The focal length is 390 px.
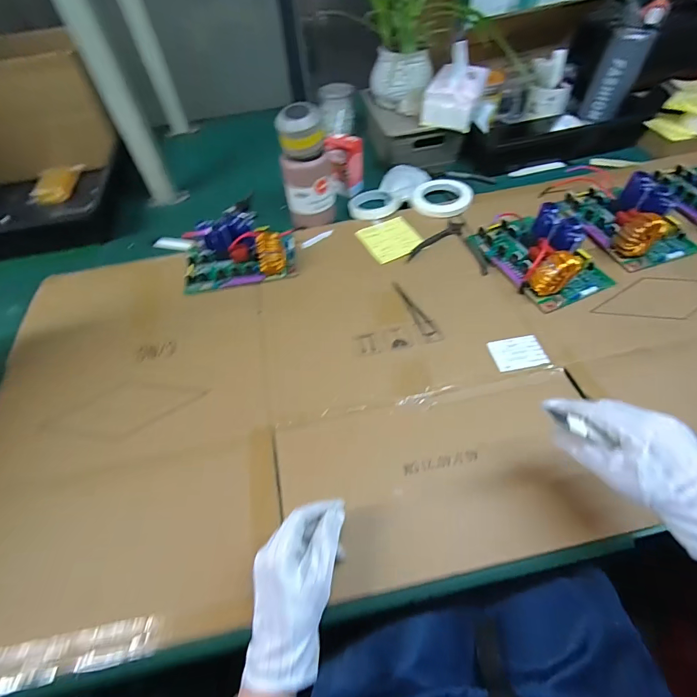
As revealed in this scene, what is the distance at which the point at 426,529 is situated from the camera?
1.389 ft

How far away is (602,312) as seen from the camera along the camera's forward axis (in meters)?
0.58

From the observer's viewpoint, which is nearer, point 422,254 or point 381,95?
point 422,254

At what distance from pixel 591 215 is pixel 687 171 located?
21.7 cm

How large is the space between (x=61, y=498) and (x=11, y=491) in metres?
0.06

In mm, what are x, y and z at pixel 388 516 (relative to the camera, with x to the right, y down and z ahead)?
(44, 185, 428)

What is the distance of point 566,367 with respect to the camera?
531 millimetres

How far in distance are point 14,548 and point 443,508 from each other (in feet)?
1.61

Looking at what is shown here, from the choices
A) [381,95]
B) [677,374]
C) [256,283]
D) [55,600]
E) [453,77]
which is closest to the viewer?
[55,600]

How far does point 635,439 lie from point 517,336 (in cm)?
25.7

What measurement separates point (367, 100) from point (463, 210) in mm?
366

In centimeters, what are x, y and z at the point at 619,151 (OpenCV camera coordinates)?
(58.1, -42.2, 85.0)

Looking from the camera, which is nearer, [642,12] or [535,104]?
[642,12]

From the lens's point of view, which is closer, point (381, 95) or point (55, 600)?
point (55, 600)

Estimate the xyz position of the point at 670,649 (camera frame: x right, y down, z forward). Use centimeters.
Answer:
(62.7, 58.8, 77.7)

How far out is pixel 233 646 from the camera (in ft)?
1.20

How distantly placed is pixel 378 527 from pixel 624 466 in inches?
9.34

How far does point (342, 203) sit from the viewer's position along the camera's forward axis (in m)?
0.77

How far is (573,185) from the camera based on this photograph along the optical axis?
728 millimetres

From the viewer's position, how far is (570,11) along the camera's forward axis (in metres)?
0.88

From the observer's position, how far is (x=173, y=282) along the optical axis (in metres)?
0.67

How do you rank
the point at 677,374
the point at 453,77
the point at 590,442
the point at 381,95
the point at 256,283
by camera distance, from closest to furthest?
the point at 590,442 < the point at 677,374 < the point at 256,283 < the point at 453,77 < the point at 381,95

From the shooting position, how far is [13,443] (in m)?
0.49
